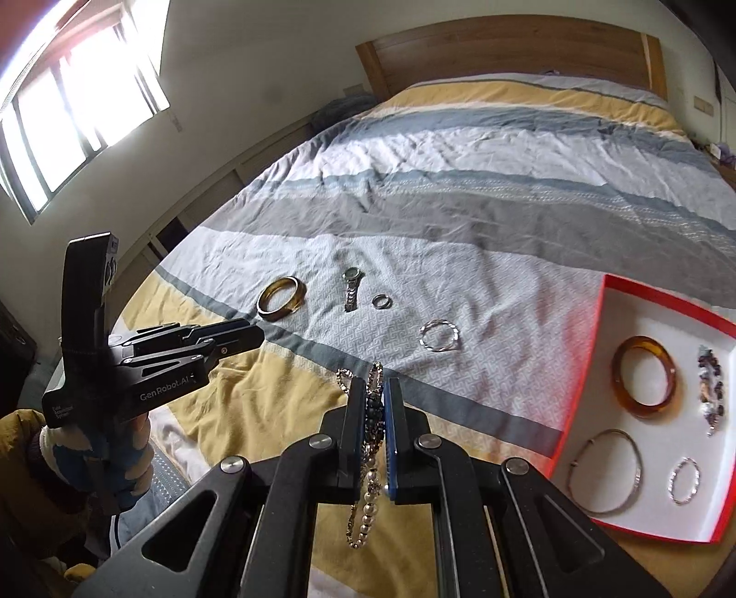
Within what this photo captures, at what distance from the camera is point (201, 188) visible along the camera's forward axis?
48.48 inches

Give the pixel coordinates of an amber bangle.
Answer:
(644, 377)

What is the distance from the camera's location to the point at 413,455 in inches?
2.98

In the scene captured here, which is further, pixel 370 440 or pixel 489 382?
pixel 489 382

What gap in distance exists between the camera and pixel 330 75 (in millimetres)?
1510

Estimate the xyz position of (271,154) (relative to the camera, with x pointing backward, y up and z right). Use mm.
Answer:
(-1513, 1007, -657)

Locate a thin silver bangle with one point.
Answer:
[605,472]

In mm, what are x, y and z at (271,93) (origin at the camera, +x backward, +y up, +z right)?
(-1307, 1398, -657)

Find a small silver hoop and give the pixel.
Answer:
(684, 480)

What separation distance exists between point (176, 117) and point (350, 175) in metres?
1.22

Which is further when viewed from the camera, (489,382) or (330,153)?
(330,153)

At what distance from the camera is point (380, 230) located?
418 millimetres

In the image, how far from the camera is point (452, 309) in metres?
0.28

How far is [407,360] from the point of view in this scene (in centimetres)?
26.0

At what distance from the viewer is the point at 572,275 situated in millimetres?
253

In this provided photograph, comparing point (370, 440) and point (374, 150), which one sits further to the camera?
point (374, 150)

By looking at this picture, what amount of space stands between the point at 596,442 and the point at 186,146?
176.8cm

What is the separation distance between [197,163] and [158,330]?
1486 millimetres

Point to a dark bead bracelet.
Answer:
(711, 387)

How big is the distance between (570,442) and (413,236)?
1.009ft

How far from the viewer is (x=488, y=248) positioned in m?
0.32
